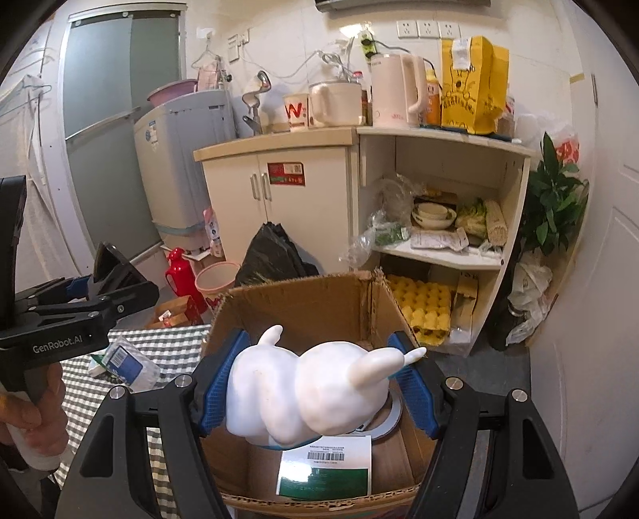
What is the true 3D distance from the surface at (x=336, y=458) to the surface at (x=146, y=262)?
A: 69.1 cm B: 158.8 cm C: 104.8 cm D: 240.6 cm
B
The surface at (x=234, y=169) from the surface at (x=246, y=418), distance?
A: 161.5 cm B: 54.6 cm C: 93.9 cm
C
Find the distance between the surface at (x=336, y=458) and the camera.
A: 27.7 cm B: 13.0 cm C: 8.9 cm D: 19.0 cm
D
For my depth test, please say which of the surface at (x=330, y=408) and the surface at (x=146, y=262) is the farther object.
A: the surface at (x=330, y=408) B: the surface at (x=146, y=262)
B
